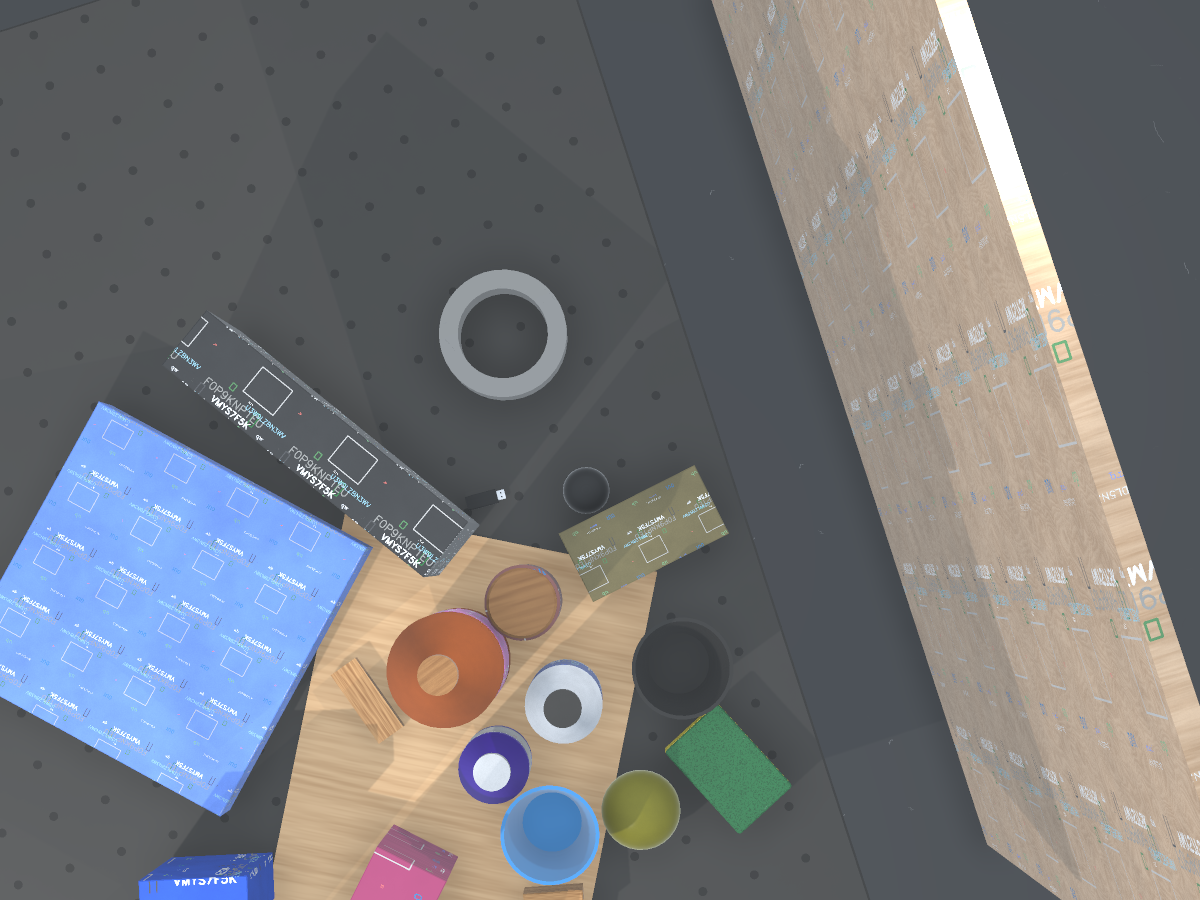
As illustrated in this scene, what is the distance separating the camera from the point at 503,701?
2.277 m

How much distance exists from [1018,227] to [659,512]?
0.520 metres

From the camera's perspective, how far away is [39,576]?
2220mm

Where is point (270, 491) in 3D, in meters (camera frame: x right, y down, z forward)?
(-0.283, 0.036, 2.286)

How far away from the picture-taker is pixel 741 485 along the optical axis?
10.358 feet

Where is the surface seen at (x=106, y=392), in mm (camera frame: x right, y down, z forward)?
(-425, -49, 2289)

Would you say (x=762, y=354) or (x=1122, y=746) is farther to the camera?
(x=762, y=354)

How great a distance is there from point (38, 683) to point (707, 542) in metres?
0.570

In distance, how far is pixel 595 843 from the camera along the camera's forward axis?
7.090 ft

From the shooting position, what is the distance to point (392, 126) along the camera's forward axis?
7.541 ft

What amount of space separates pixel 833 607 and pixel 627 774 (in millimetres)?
956

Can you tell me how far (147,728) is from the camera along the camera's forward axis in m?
2.215

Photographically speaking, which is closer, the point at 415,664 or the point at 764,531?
the point at 415,664

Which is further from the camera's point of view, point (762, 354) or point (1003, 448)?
point (762, 354)

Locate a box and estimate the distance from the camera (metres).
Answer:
(643, 533), 2.211 metres

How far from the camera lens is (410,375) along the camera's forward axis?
2.290 meters

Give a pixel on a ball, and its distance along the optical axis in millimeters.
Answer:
(640, 809), 2207 millimeters

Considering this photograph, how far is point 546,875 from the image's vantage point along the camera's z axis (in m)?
2.180

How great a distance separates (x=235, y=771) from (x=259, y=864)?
0.082m
